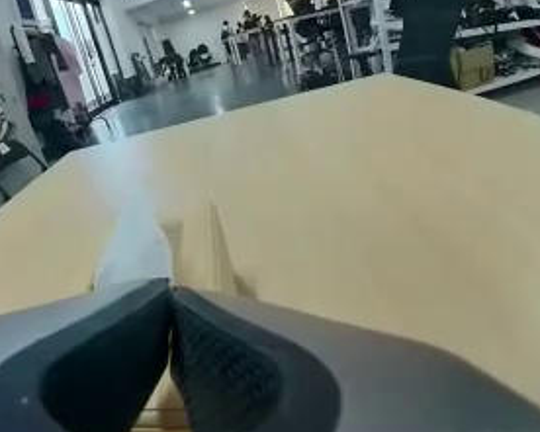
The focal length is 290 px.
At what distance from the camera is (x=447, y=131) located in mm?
446

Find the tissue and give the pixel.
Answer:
(130,245)

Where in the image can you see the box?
(206, 237)

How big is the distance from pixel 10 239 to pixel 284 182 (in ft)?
1.510

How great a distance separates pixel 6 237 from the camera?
389mm

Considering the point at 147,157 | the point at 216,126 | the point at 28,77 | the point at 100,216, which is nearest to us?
the point at 100,216

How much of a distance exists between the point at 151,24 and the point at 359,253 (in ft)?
18.267

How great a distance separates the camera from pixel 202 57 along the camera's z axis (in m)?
4.388

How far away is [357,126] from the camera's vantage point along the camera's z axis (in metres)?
0.543

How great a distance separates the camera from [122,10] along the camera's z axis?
3.969m

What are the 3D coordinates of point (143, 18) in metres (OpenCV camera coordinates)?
(-2.109, -3.505, 4.147)

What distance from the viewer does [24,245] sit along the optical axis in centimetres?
36.8

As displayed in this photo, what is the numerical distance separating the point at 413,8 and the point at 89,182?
1979mm

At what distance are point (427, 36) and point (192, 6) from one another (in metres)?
4.404

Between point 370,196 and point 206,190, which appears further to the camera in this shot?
point 206,190

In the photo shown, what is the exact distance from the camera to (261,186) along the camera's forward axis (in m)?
0.429

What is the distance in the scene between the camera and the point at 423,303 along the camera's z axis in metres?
0.238

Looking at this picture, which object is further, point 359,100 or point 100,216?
point 359,100

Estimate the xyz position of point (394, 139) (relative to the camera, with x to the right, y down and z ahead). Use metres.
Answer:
(0.200, -0.112, 0.468)
